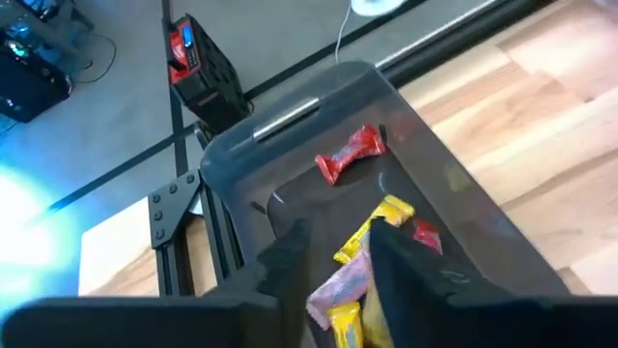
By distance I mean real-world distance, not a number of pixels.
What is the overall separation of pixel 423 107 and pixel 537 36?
111mm

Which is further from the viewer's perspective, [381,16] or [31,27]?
[31,27]

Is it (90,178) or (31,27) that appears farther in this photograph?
(31,27)

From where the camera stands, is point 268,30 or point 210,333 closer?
point 210,333

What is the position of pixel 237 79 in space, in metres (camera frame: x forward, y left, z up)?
(1.632, 0.390, 0.508)

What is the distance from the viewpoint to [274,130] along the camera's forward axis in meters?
0.24

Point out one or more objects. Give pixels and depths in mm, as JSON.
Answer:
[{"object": "yellow-and-pink wrapped candy", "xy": [343, 291], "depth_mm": 212}, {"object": "dark smoky grey bin", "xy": [291, 127], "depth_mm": 244}]

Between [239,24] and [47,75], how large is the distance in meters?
1.44

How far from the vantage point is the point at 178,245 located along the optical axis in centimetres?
27.9

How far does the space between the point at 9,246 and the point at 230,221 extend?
228.2 cm

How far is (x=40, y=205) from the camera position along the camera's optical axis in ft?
6.05

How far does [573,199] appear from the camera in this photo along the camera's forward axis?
0.20 m

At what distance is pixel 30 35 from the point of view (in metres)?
2.22

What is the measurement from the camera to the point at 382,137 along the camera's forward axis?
27.0 centimetres

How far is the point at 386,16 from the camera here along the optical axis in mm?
1556

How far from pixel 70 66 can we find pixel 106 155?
1220 millimetres

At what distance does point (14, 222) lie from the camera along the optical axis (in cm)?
186.2

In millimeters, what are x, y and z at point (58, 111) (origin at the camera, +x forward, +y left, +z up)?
(2274, 1863, 480)
